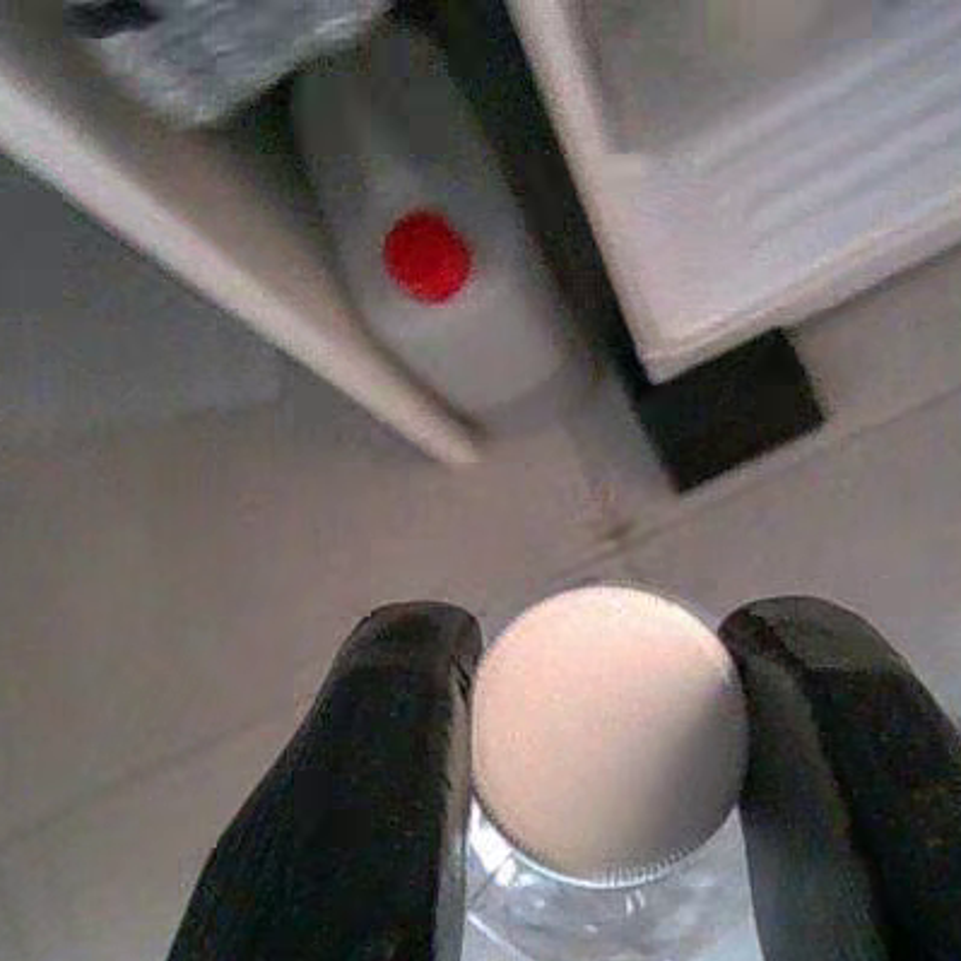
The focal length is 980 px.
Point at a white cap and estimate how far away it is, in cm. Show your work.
Pixel: (608, 704)
Endpoints: (609, 586), (609, 882)
Apparent span = 882 − 586 = 296 px
Real span ≈ 2.7 cm
Distance from the camera = focal length × real span / apparent span = 980 × 2.7 / 296 = 8.9 cm
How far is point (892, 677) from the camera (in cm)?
8.0
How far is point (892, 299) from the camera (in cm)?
64.0
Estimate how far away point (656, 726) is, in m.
0.089
